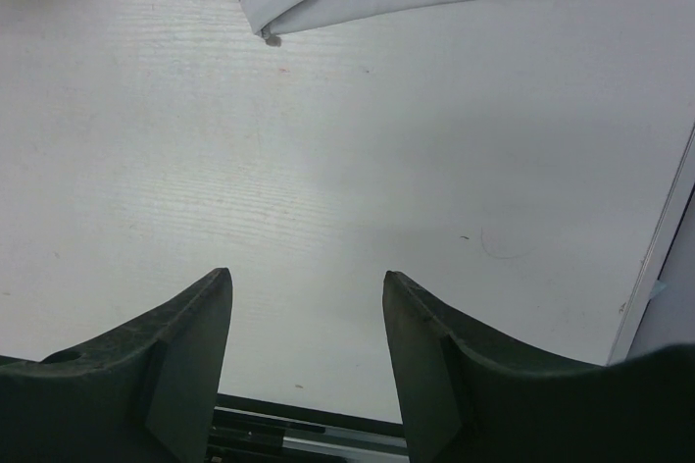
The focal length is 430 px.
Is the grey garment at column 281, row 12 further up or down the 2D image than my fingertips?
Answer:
up
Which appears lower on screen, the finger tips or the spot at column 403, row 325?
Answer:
the spot at column 403, row 325
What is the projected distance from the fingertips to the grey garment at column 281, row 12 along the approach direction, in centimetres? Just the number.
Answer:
14
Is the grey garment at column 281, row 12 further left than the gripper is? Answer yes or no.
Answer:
yes
